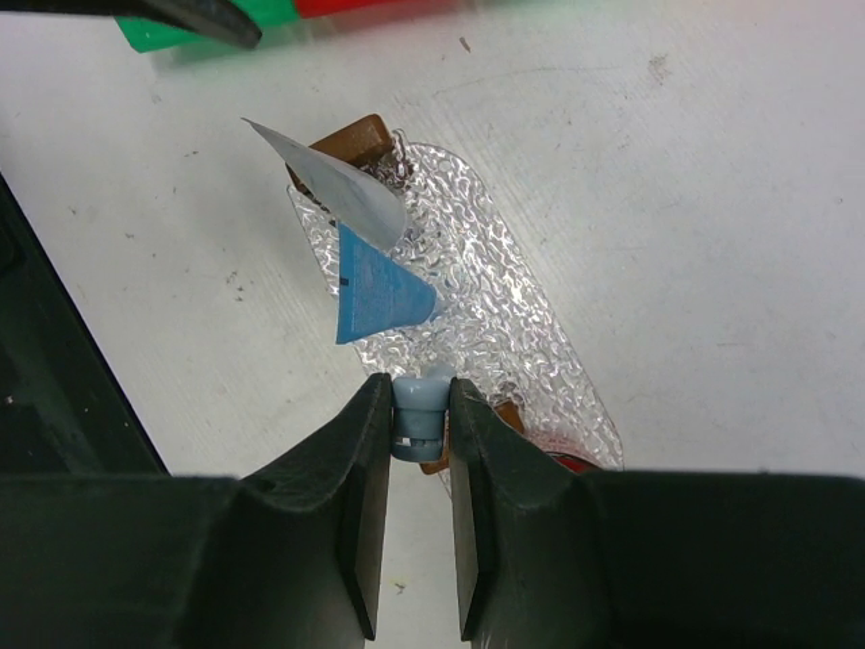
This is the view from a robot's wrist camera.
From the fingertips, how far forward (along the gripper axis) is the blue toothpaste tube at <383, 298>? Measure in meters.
0.079 m
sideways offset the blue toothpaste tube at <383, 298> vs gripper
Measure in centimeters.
left by 1.8 cm
